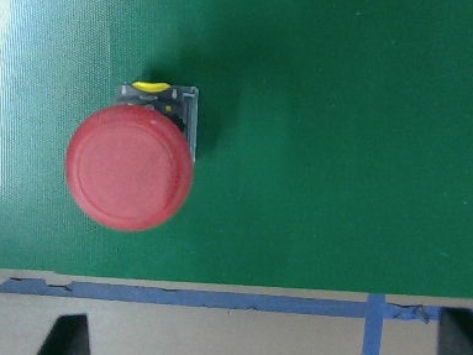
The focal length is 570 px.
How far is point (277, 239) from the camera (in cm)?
24.9
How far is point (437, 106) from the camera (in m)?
0.237
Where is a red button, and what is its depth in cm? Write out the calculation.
Location: (129, 156)
Edges: (66, 167), (192, 167)
Size in the image = 192 − 66 = 126 px
True size ≈ 4.1 cm
Distance from the camera = focal length × true size / size in the image = 570 × 4.1 / 126 = 18.5 cm
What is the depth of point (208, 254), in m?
0.252
